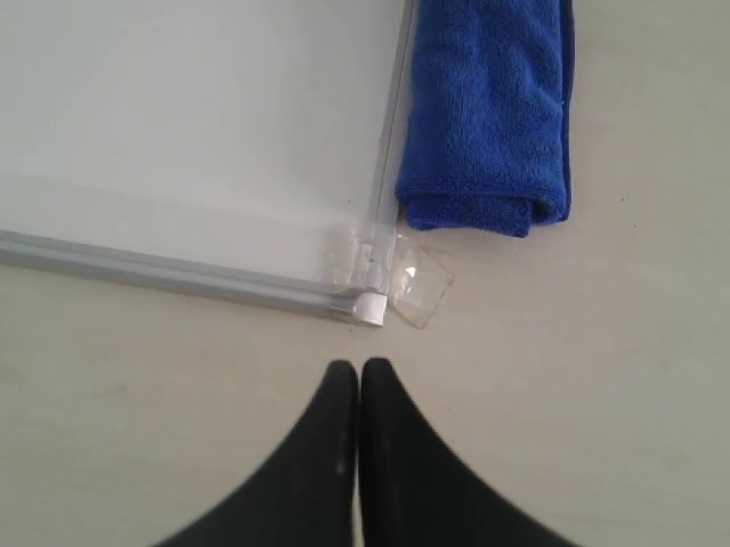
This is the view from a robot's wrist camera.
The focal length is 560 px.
please estimate depth for the cloth at (489, 108)
Use inches. Digits only. Answer: 9.5
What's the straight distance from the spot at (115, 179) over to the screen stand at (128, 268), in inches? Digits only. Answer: No screen stand visible
